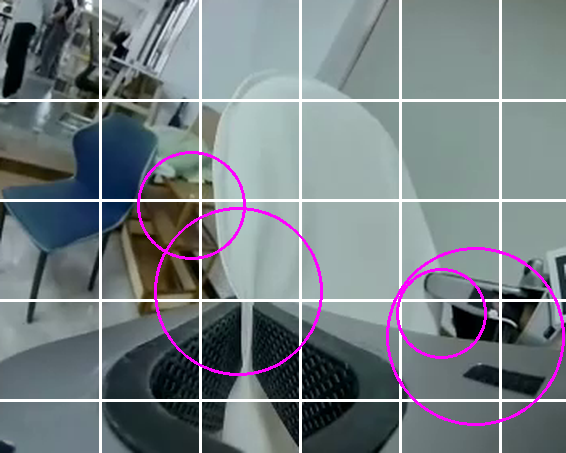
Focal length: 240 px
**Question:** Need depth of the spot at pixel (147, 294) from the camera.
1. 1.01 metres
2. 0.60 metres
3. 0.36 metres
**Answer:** 1

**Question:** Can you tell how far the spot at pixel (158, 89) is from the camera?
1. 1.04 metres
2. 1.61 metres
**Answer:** 2

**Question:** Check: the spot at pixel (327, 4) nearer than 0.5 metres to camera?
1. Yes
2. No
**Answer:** 2

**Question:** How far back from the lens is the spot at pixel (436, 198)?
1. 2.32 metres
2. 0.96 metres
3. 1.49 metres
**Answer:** 2

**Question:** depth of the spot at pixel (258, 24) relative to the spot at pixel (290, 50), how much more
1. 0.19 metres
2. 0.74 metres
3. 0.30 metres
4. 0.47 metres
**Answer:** 1

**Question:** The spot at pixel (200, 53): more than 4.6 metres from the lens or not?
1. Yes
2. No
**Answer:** 2

